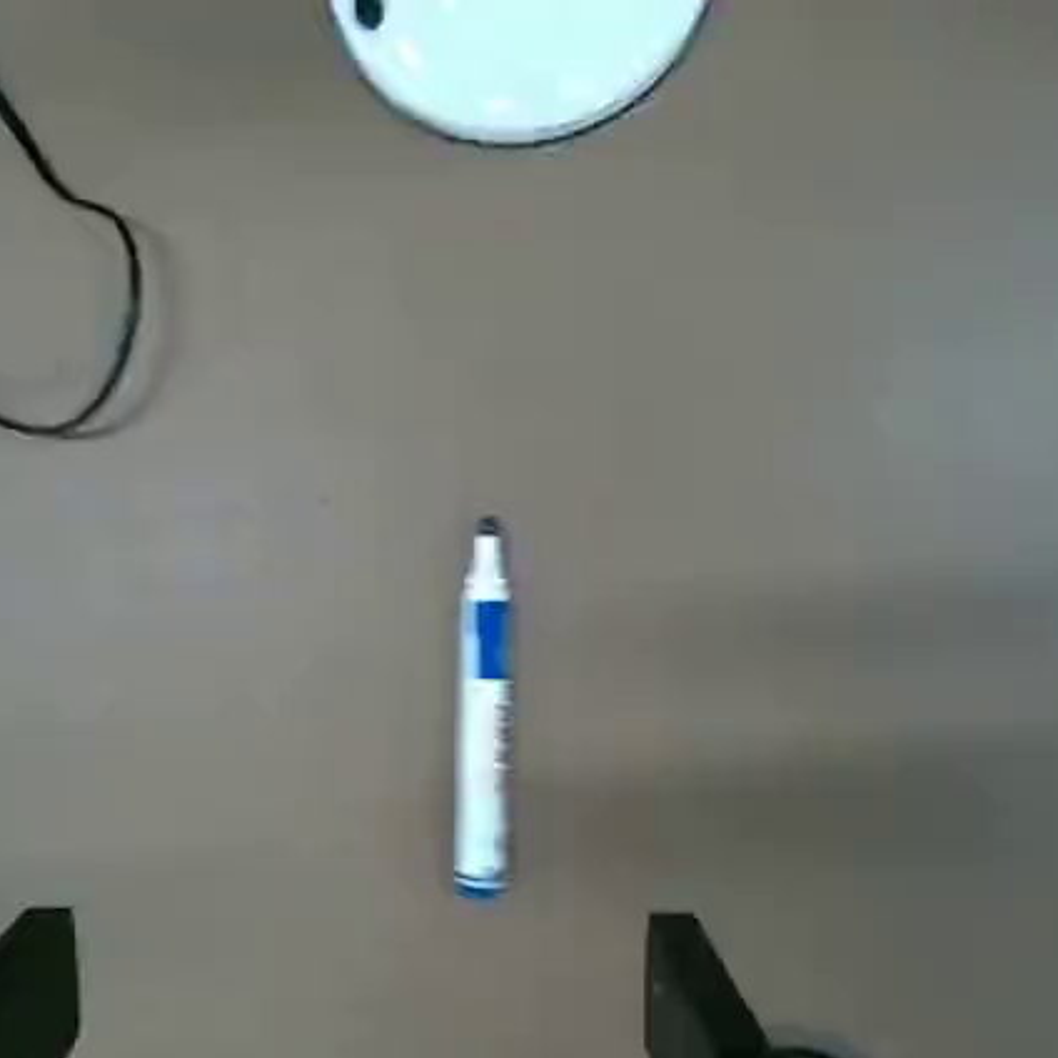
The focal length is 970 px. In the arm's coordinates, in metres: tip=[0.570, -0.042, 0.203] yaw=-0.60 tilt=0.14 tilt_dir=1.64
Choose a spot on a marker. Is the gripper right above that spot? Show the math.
Marker: pixel (482, 612)
Going straight down, the gripper lands at: (454, 741)
Gap right in the image ≈ 0.012 m
Gap up in the image ≈ 0.047 m
Image right, in the arm's axes = (cos(yaw), sin(yaw)) = (cos(-0.60), sin(-0.60)) = (0.825, -0.565)
Image up, in the arm's axes = (-sin(yaw), cos(yaw)) = (0.565, 0.825)
Move = gap right × image right + gap up × image up = 0.012 × (0.825, -0.565) + 0.047 × (0.565, 0.825) = (0.036, 0.032) m
New position = tip + move = (0.570, -0.042) + (0.036, 0.032) = (0.606, -0.010) m
Length of the move = √(0.036² + 0.032²) = 0.048 m
Lined up (within 0.02 m)? 0.048 ≥ 0.02, so no
